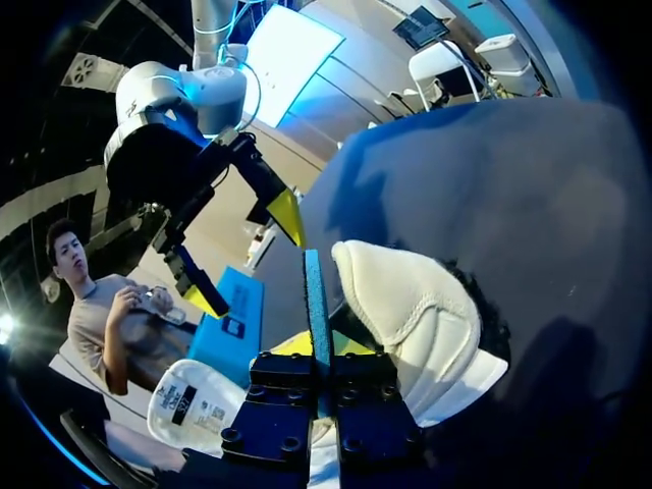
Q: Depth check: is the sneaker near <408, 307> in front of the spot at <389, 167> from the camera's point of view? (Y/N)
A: Y
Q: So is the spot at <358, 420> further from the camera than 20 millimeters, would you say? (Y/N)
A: Y
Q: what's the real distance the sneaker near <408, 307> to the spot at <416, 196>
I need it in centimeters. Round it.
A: My estimate is 23 centimeters.
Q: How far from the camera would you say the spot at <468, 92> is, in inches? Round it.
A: It's 57 inches away.
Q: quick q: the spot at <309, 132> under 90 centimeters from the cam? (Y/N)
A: N
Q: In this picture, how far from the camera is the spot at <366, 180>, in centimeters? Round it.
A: Somewhere near 44 centimeters.
